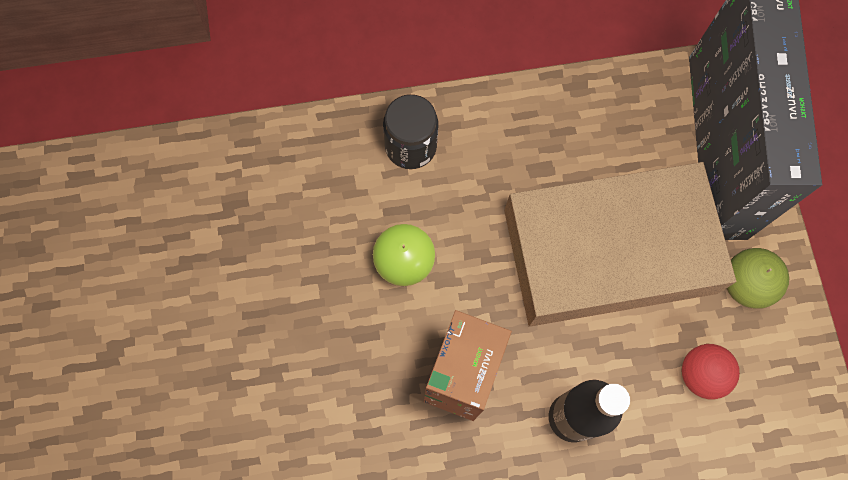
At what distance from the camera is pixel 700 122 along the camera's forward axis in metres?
1.169

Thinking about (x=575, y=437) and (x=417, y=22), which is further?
(x=417, y=22)

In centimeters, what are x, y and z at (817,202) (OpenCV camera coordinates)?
(95.7, -9.1, 215.8)

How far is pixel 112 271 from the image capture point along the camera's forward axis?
112.8cm

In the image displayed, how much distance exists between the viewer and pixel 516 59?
224.9 cm

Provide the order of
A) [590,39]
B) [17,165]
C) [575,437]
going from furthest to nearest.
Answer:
1. [590,39]
2. [17,165]
3. [575,437]

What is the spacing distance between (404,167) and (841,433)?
635mm

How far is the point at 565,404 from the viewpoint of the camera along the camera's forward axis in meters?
0.969

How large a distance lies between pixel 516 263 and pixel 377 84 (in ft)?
3.933

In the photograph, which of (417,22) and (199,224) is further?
(417,22)

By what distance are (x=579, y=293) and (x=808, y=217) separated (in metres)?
1.327

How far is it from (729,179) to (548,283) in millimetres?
250

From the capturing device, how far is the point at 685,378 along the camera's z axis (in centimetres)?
106.4

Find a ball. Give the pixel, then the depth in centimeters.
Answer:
(710,371), 103.9 centimeters

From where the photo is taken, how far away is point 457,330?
0.948 metres

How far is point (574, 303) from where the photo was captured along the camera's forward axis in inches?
41.42

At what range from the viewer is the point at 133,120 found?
7.186 ft

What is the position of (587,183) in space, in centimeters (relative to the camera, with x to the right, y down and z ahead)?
(20.1, -7.0, 109.3)
